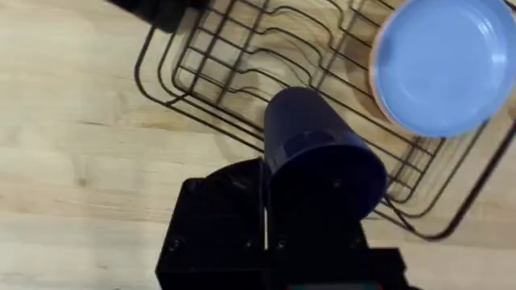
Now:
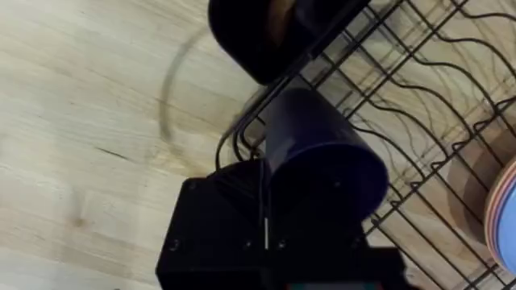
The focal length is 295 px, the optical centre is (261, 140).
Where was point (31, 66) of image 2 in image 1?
[22, 75]
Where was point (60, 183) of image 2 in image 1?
[60, 155]
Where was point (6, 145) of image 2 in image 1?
[19, 135]
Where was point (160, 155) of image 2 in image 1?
[125, 116]
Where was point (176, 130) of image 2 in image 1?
[129, 94]
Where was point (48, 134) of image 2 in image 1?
[44, 120]
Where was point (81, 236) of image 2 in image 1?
[85, 193]
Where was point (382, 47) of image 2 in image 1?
out of view
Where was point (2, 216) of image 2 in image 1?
[27, 190]
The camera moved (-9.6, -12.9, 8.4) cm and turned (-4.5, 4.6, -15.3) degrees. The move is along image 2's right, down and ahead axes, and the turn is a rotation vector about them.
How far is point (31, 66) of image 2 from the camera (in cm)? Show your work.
Same point in image 1: (22, 75)
Lens distortion: small
Corrected for the turn = (22, 75) rotated by (4.5, -4.6, 15.3) degrees = (4, -26)
Disparity in y = -26 - 66 = -92 px
Pixels from centre = -26 - 140 = -166 px
Depth = (focal length * move down - pixels from centre * move ahead) / disparity = (295 * (-12.9) - (-166) * 8.4) / (-92) = (-3805.5 - (-1394.4)) / (-92) = -2411.1 / (-92) = 26.2 cm
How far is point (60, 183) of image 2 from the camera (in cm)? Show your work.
Same point in image 1: (60, 155)
Lens distortion: small
Corrected for the turn = (60, 155) rotated by (4.5, -4.6, 15.3) degrees = (29, 72)
Disparity in y = 72 - 183 = -111 px
Pixels from centre = 72 - 140 = -68 px
Depth = (focal length * move down - pixels from centre * move ahead) / disparity = (295 * (-12.9) - (-68) * 8.4) / (-111) = (-3805.5 - (-571.2)) / (-111) = -3234.3 / (-111) = 29.1 cm
